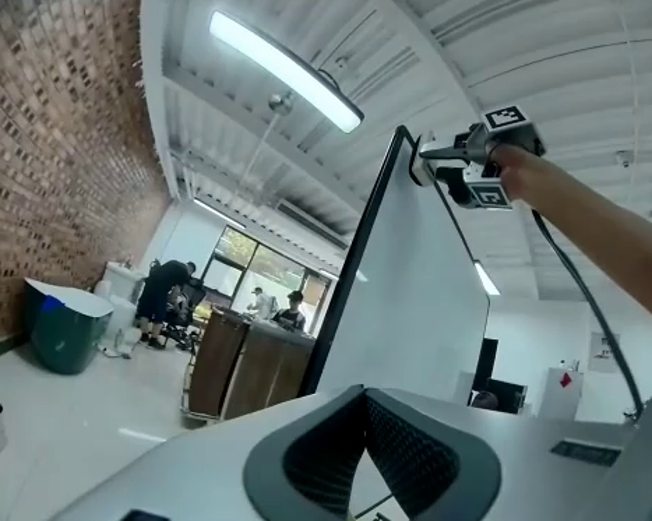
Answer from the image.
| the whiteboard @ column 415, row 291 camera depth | 457 mm |
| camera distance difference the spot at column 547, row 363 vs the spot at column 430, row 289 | 1381 mm |
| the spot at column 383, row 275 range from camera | 379 mm |
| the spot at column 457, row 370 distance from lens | 692 mm |
